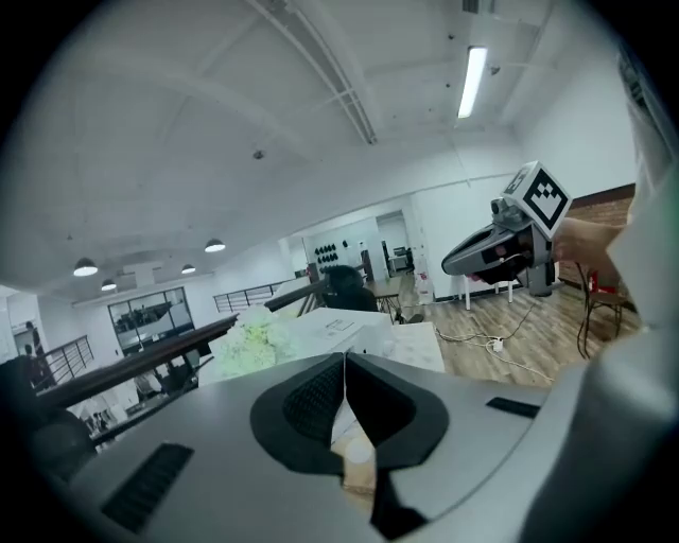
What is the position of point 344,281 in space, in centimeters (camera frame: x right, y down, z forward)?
(1.2, 5.3, 99.7)

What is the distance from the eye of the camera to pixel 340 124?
232.9cm

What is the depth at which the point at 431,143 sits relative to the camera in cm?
243.5

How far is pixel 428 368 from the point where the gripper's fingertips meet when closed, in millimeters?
561

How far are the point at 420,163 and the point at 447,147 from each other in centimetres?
66.8

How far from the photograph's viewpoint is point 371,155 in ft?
9.468

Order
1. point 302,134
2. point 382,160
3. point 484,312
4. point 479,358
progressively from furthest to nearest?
point 382,160, point 302,134, point 484,312, point 479,358

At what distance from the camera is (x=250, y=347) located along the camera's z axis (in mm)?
230

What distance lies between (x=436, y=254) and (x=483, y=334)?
177.9cm

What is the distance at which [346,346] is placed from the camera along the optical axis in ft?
1.105

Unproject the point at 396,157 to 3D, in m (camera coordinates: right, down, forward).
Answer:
(1.086, -2.339, 2.742)

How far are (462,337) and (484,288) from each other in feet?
5.411

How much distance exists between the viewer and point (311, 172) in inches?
133.39

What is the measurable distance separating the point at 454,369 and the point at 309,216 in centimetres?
382.2

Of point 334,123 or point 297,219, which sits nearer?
point 334,123

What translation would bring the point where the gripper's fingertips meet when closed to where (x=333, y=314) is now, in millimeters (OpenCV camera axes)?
(-37, 86, 419)

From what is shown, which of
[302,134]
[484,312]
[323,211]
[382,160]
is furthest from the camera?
[323,211]

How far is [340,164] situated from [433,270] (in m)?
3.005

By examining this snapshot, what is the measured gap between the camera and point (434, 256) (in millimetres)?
2924

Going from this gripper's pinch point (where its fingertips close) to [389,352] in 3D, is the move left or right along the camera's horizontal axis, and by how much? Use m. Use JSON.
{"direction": "right", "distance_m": 0.119}

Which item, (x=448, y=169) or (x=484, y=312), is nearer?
(x=484, y=312)

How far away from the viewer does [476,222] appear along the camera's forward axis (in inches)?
97.09

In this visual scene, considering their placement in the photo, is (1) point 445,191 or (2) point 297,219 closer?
(1) point 445,191

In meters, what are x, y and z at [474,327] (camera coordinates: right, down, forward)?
(1.792, 0.734, 1.754)

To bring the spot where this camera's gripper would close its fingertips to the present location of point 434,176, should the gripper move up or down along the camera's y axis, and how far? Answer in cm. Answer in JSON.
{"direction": "up", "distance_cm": 191.9}

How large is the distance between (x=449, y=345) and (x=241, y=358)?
7.008ft

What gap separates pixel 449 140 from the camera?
7.499 feet
